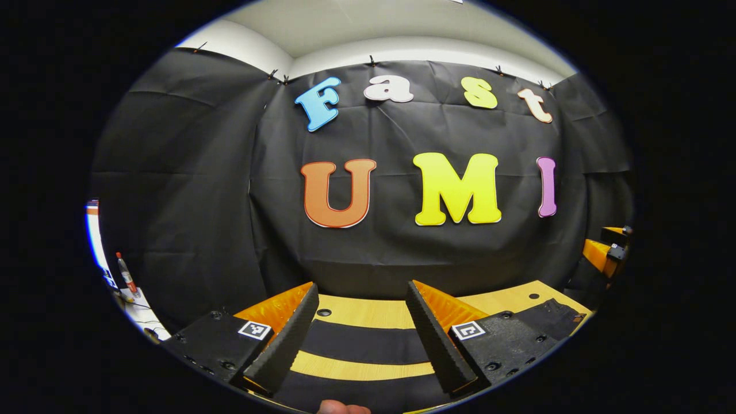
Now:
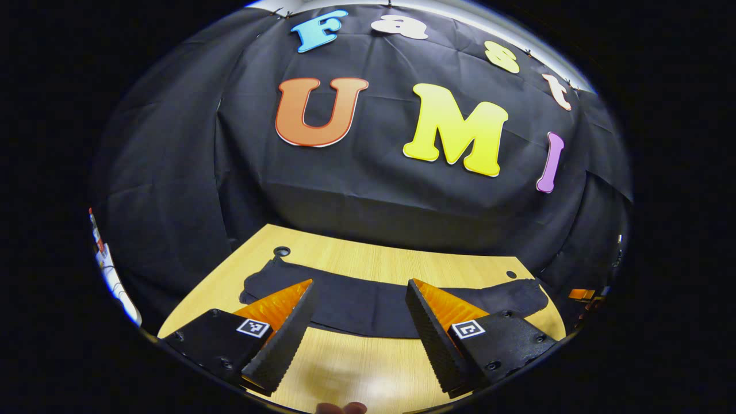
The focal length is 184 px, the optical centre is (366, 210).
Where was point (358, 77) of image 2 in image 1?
[366, 157]
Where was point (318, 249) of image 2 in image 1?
[355, 310]
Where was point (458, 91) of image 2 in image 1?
[450, 152]
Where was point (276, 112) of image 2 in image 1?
[304, 197]
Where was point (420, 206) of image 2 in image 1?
[440, 262]
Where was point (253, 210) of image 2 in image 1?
[293, 283]
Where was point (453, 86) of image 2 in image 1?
[445, 148]
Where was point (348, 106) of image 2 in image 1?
[364, 188]
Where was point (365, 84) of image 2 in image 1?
[374, 164]
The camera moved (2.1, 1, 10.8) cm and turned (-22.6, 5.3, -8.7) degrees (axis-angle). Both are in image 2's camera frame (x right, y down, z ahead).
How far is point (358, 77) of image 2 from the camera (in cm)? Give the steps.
Match in image 1: (366, 157)
Lens distortion: too large to triangulate
Depth by eye ≈ 44.9 cm
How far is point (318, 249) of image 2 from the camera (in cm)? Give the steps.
Match in image 1: (355, 310)
Lens distortion: too large to triangulate
Depth by eye ≈ 56.4 cm
